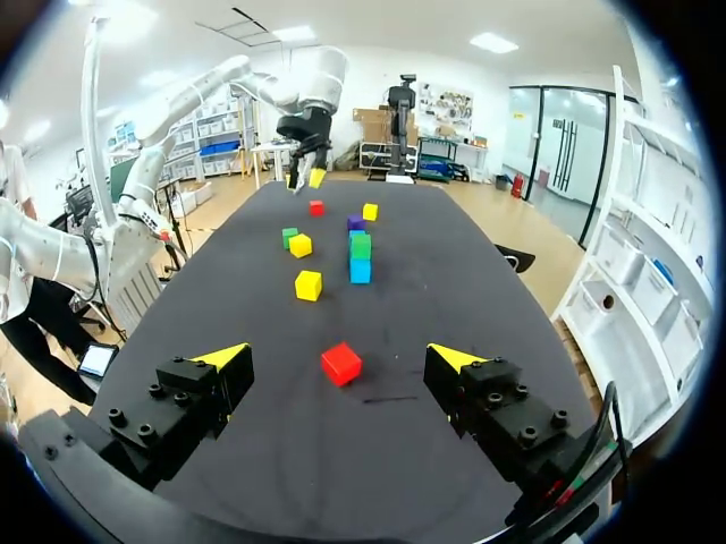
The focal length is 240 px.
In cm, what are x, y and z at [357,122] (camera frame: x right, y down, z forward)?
(19.7, -261.0, 389.5)

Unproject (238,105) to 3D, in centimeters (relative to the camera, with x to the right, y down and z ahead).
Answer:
(-197.1, -287.6, 333.9)

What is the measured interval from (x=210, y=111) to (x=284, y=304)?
16.407ft

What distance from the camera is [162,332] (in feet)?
0.87

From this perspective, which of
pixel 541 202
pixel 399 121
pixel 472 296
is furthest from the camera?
pixel 541 202

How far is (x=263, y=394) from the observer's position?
218 millimetres

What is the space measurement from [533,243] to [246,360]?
3042 mm

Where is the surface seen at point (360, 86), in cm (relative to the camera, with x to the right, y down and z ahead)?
(23.7, -325.4, 352.1)

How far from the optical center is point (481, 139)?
12.807ft

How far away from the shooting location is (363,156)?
12.152 ft

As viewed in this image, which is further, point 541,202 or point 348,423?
point 541,202

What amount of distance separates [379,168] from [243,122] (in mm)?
2642

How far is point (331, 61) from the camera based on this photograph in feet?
1.36

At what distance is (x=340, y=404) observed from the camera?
216 mm

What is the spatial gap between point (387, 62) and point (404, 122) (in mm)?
2356

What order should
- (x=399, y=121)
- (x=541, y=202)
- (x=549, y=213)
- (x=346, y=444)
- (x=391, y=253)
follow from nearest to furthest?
(x=346, y=444)
(x=391, y=253)
(x=399, y=121)
(x=549, y=213)
(x=541, y=202)

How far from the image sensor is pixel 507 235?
2.27 m

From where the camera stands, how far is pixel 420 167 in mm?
3810

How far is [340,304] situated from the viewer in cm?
34.0

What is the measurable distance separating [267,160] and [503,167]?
16.069 ft

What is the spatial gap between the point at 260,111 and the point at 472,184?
4304 mm

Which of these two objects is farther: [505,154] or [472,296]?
[505,154]

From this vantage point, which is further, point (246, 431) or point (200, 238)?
point (200, 238)
